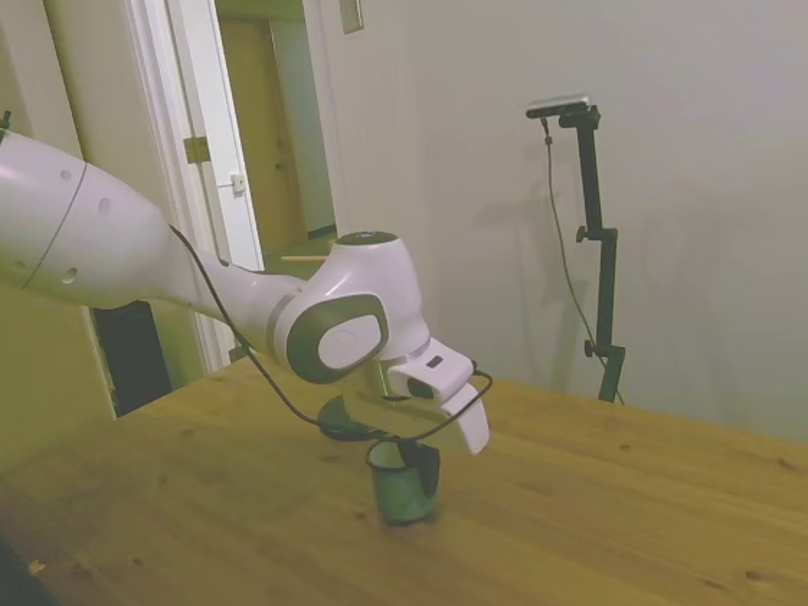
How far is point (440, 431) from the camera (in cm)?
63.1
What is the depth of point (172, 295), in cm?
56.5
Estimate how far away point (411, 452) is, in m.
0.69
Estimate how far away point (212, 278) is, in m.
0.59
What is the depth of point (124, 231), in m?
0.43
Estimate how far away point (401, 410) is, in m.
0.66
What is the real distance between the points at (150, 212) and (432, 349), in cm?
33.2
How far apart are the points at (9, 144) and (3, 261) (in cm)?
8.1
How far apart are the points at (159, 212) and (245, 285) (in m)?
0.17
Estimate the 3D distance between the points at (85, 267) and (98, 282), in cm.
1.7
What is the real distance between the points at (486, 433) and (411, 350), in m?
0.12
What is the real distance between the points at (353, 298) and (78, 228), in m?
0.25
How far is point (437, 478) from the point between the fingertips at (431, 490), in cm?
2.2
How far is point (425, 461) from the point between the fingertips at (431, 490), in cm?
6.0
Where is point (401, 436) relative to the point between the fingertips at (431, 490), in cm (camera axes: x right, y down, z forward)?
-3.9, -7.4, -2.2
